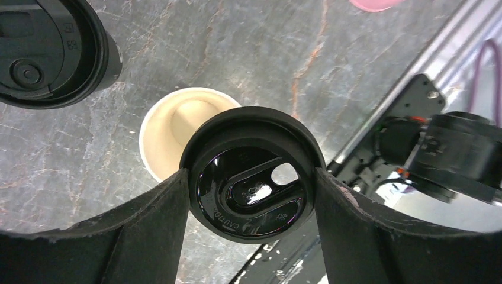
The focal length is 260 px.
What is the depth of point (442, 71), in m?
0.369
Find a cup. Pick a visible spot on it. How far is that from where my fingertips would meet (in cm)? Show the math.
Where the fingertips would meet: pixel (251, 175), depth ~ 14.9 cm
Cup: pixel (159, 139), depth ~ 20.6 cm
Ahead = object depth - fingertip depth = 20.6 - 14.9 = 5.7 cm
Right of the fingertips ~ -7.5 cm
Down from the fingertips ~ -2.1 cm
Distance = sqrt(ahead**2 + right**2 + down**2) = sqrt(5.7**2 + (-7.5)**2 + (-2.1)**2) = 9.7 cm
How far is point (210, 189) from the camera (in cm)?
14.4
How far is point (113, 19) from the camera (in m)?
0.266
